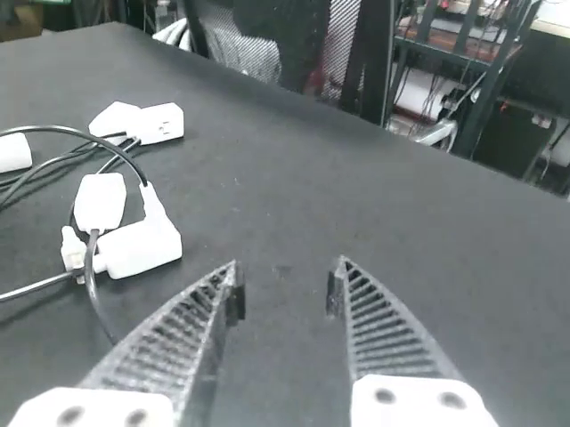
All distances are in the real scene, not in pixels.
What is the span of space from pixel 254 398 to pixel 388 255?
143 mm

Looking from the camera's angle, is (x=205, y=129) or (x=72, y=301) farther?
(x=205, y=129)

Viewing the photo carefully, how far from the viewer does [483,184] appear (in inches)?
15.07

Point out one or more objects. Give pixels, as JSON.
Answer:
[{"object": "mesh chair", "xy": [259, 45]}]

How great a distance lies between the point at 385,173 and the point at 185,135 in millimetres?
200

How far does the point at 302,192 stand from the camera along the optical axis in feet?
1.144

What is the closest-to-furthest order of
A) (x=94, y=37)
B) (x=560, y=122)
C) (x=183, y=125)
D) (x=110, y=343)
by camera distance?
(x=110, y=343), (x=183, y=125), (x=94, y=37), (x=560, y=122)

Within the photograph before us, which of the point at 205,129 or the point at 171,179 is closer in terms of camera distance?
the point at 171,179

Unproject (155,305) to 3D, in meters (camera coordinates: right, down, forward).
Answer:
(-0.077, 0.061, 0.253)

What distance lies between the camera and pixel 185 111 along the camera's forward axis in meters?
0.445

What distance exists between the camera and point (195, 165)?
368 millimetres

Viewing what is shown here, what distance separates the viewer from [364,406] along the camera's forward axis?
76mm

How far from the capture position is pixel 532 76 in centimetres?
152.3

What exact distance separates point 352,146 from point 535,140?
1551mm

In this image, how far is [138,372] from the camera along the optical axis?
86mm

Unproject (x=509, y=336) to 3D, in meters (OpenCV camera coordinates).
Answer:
(0.145, 0.081, 0.257)

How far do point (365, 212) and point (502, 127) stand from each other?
159.8cm

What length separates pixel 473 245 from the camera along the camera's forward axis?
1.038ft
